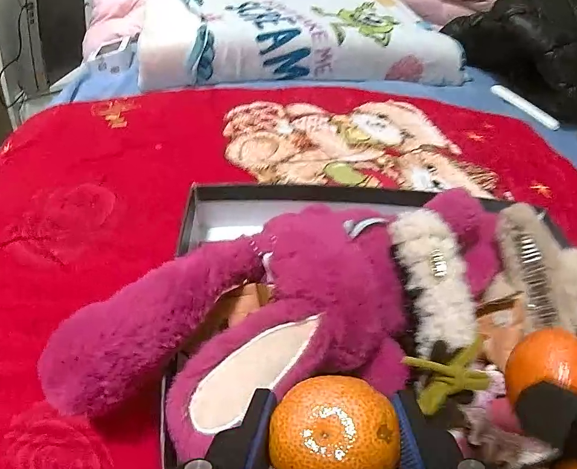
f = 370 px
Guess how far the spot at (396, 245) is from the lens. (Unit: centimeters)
17.4 centimeters, roughly.
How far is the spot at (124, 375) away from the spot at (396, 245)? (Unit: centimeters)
roughly 13.8 centimeters
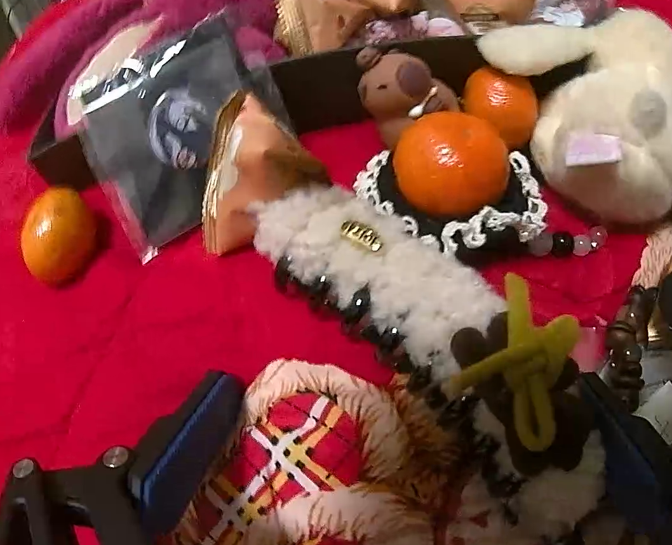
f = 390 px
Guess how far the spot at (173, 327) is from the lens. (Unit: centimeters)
12.6 centimeters, roughly.
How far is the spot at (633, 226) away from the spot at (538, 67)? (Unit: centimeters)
roughly 7.3 centimeters
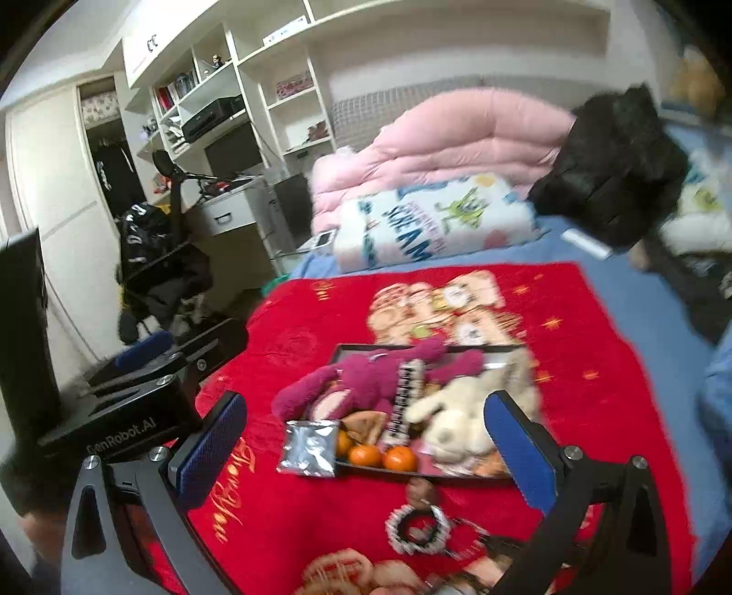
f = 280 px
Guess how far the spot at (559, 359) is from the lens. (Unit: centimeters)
37.1 centimeters, roughly.
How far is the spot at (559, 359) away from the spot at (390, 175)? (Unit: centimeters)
roughly 92.6 centimeters
